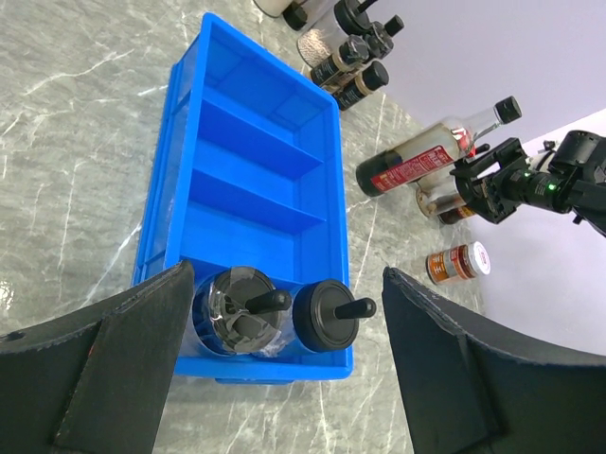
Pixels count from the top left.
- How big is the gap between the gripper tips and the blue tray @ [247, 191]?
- about 23.2 cm
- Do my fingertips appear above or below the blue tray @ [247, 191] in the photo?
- below
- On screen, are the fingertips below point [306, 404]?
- no
